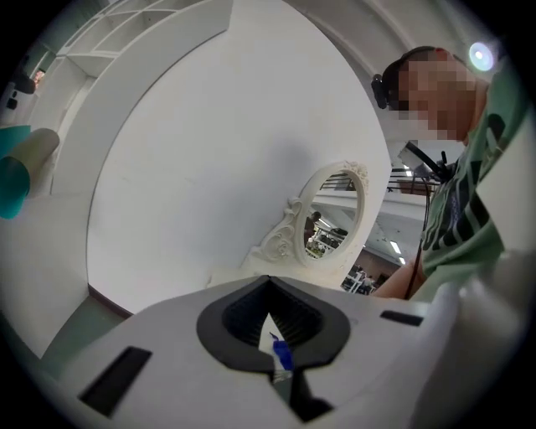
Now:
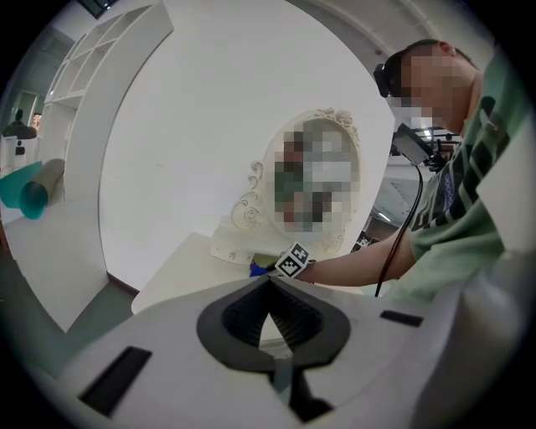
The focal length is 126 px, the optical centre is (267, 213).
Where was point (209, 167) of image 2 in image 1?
[250, 196]
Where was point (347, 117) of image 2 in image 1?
[365, 171]
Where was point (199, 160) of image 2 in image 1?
[241, 187]
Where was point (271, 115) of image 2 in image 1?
[312, 158]
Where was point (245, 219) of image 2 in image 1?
[276, 252]
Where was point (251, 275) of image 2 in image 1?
hidden
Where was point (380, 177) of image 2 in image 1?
[375, 218]
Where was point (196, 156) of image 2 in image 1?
[238, 181]
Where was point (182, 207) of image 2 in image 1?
[211, 232]
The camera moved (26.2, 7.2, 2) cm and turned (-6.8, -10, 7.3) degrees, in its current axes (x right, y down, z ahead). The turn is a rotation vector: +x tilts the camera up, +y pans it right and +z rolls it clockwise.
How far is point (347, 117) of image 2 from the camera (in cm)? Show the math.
Match in image 1: (365, 171)
Lens distortion: too large to triangulate
Depth ≈ 48.8 cm
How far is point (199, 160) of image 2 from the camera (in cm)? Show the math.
Match in image 1: (241, 187)
Lens distortion: too large to triangulate
Depth ≈ 49.5 cm
